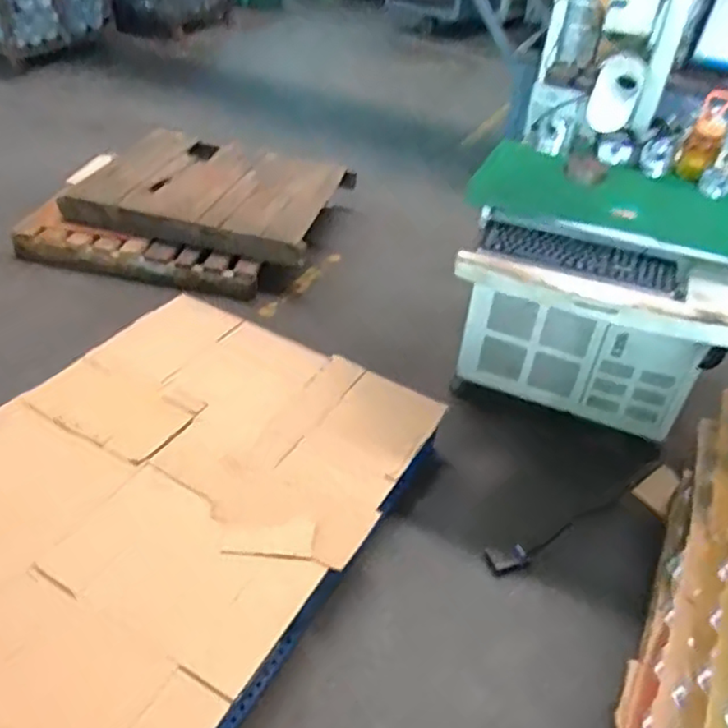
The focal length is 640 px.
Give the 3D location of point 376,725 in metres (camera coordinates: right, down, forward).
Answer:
(0.028, 0.795, 1.410)

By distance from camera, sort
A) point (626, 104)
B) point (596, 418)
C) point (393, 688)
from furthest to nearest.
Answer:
point (596, 418) > point (626, 104) > point (393, 688)

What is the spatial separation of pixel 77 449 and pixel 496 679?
1.182 meters

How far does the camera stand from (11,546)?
1493mm

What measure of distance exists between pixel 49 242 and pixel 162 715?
6.749ft

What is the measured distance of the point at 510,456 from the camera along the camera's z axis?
216.6cm

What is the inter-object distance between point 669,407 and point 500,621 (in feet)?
2.813

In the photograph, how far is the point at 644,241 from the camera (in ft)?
4.931

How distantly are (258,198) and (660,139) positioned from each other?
63.35 inches

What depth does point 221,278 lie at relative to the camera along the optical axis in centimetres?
257.2

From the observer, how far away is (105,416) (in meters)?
1.741

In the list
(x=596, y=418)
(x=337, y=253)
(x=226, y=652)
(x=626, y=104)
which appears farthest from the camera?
(x=337, y=253)

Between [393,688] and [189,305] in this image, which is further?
[189,305]

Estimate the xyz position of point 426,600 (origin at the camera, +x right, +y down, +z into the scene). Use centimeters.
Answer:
(15.5, 59.0, 159.9)

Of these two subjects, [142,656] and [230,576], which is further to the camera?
[230,576]

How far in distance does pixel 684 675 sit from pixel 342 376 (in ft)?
3.850

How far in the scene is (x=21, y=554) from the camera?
1476mm

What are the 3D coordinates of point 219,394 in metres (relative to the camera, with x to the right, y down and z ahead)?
(-0.416, 0.089, 1.848)

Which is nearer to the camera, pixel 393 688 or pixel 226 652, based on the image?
pixel 226 652

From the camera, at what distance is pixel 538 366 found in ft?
6.503

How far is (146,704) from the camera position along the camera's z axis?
1215 millimetres

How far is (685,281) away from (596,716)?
3.245 feet

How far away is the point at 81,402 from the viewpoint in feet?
5.785
